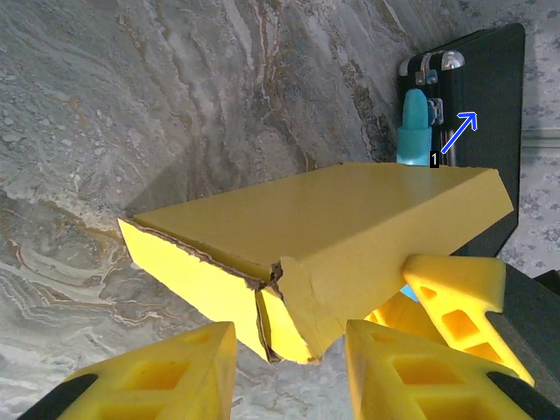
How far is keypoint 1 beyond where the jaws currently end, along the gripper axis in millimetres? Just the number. 293
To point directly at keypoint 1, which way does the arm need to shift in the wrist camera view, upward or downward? up
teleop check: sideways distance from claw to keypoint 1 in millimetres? right: 189
